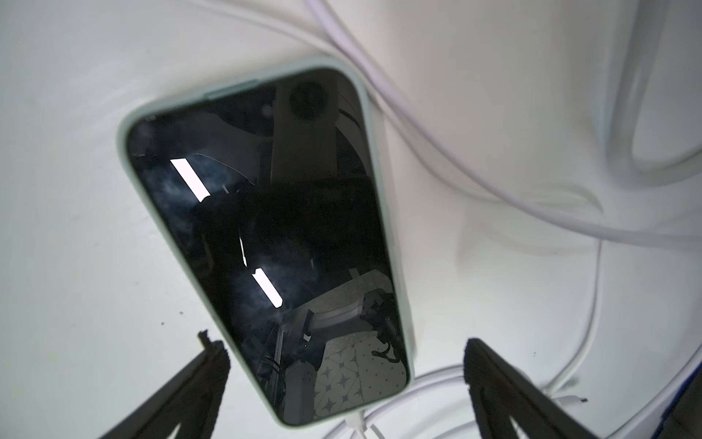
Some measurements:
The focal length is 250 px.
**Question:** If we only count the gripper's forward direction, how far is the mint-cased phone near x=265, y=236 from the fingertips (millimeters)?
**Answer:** 17

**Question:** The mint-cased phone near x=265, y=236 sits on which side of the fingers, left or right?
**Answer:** left

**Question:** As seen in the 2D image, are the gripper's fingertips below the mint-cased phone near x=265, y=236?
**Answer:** yes

